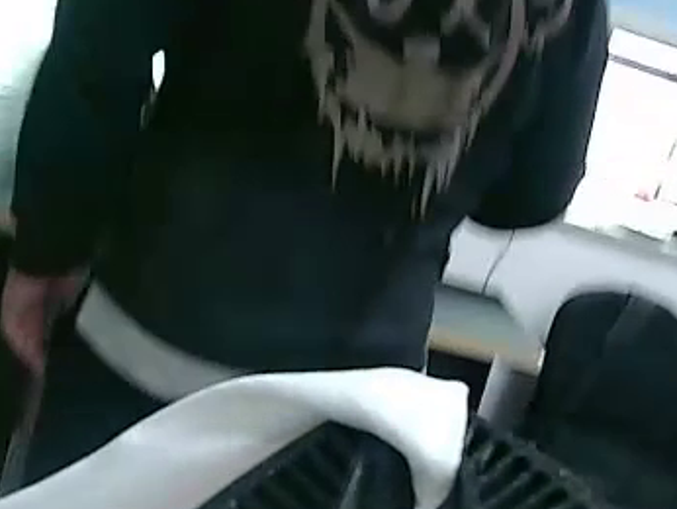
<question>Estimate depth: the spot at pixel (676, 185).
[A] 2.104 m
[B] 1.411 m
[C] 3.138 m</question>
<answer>A</answer>
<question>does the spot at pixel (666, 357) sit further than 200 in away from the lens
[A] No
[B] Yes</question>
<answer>A</answer>
